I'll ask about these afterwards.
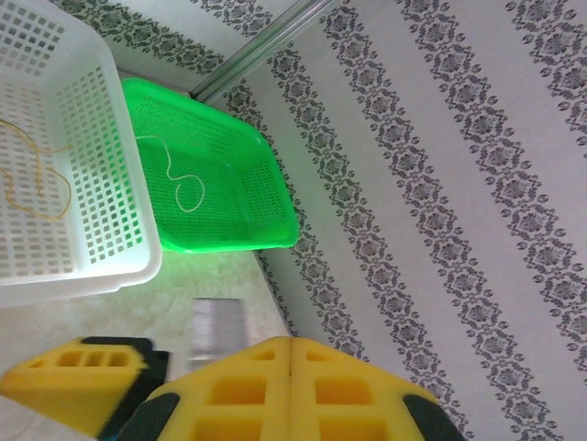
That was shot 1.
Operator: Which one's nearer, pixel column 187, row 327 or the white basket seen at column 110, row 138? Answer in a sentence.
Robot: The white basket seen at column 110, row 138 is nearer.
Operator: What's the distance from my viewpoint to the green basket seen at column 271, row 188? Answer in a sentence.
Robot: It's 756 mm away.
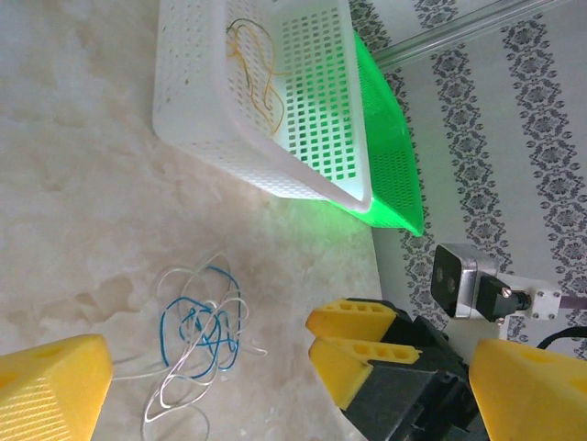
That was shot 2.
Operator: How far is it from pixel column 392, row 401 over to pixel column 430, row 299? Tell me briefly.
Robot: Around 606 mm, point to point.
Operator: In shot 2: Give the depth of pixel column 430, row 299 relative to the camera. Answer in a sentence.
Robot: Its depth is about 753 mm.
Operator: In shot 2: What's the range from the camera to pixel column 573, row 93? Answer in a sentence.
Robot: Its depth is about 648 mm.
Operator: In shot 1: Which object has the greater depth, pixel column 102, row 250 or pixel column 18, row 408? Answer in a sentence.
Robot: My answer is pixel column 102, row 250.
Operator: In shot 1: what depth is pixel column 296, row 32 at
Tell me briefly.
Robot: 727 mm or so.
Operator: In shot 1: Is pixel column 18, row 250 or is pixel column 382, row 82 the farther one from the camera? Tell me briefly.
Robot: Pixel column 382, row 82, by depth.
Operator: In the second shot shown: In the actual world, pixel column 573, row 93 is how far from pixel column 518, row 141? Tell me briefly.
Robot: approx 116 mm
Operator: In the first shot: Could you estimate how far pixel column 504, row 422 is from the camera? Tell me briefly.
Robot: Looks like 635 mm.
